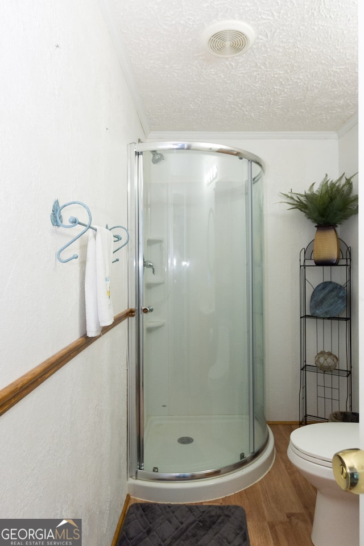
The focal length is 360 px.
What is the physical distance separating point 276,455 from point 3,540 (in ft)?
6.97

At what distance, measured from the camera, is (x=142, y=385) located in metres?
2.16

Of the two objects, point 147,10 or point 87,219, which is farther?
point 147,10

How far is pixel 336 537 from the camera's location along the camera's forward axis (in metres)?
1.64

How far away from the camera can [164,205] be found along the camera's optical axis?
7.24 feet

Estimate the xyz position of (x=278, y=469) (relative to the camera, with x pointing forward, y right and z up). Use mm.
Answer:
(2316, 623, -1262)

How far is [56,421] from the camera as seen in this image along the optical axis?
100 centimetres

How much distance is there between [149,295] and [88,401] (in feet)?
3.17

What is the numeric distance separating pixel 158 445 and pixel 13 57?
2090 mm

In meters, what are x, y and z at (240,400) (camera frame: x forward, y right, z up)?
(2.33, 0.38, -0.82)

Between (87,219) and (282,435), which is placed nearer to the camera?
(87,219)

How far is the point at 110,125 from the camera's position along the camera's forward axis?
5.45 feet

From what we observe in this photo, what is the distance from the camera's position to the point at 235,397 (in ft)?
7.58

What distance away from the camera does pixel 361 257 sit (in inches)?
23.7

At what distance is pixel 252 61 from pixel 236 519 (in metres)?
2.46

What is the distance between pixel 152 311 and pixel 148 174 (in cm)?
84

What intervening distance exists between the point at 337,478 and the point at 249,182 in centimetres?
203

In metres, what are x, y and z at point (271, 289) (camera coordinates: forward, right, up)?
(3.05, 0.76, -0.14)

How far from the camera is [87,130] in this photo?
51.7 inches

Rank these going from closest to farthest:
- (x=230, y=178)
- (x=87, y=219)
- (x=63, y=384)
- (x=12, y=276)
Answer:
1. (x=12, y=276)
2. (x=63, y=384)
3. (x=87, y=219)
4. (x=230, y=178)

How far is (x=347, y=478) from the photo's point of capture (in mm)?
529

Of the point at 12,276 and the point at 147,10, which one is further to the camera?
the point at 147,10

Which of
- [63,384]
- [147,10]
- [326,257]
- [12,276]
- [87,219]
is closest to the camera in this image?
[12,276]
